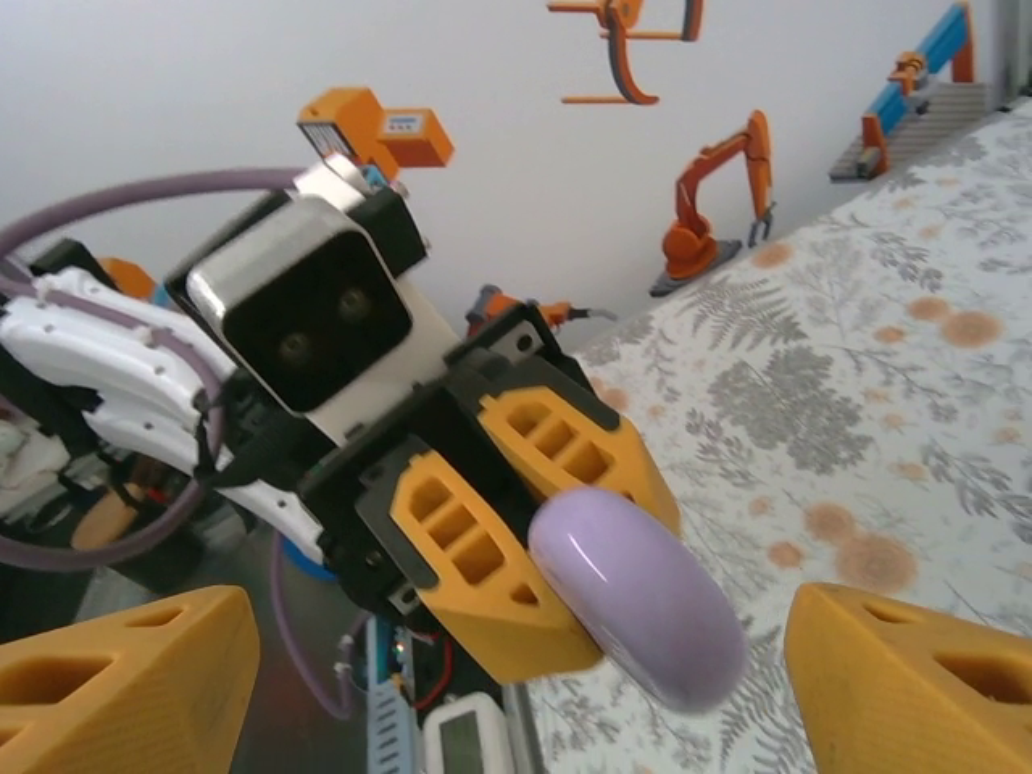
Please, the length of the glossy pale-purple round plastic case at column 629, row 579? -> 48 mm
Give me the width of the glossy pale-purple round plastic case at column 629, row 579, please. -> 25 mm
